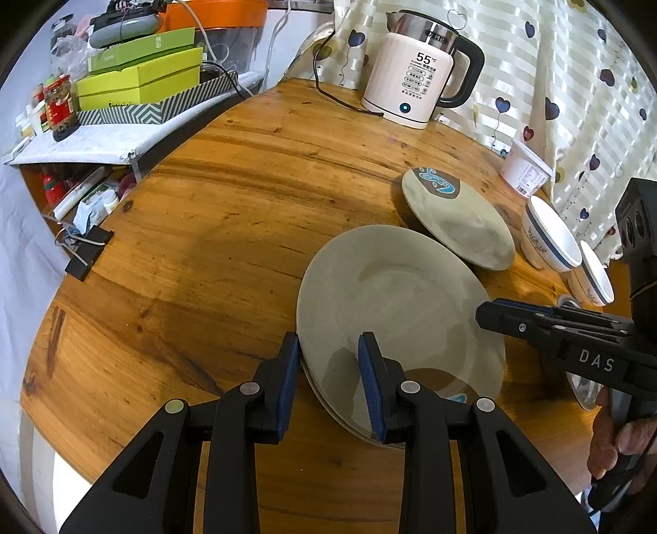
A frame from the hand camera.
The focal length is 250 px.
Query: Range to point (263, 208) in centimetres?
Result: 20.1 centimetres.
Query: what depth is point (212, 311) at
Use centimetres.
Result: 14.4 centimetres.
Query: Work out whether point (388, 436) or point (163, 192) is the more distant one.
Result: Point (163, 192).
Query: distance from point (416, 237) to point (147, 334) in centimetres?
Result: 19.9 centimetres.
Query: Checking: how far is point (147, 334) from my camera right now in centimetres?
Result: 12.5 centimetres.
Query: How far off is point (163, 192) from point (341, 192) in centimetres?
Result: 17.0 centimetres.
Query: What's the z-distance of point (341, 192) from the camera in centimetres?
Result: 23.2 centimetres.
